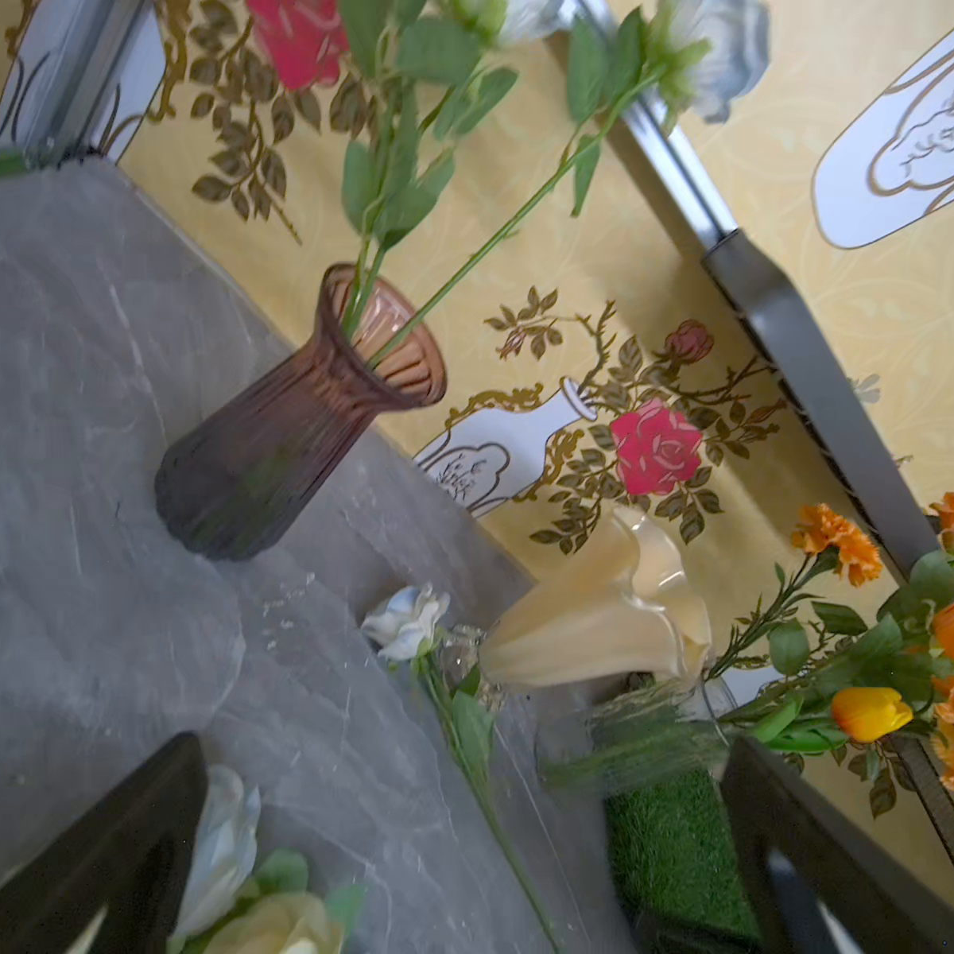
**Which way would a fan aimed from the soft cream bloom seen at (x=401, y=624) at the smoky purple-brown vase push the air, left or right as seen by the camera?**
left

**If this photo were rotated a quarter turn counterclockwise, would the soft cream bloom end up below or above the smoky purple-brown vase?**
above

